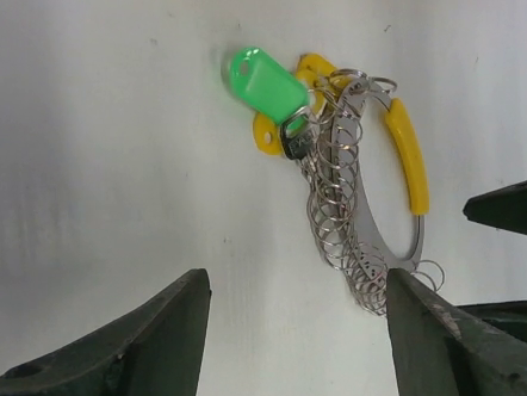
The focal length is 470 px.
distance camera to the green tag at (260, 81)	19.5 centimetres.
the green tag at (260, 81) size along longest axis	3.7 centimetres.
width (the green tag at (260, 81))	2.2 centimetres.
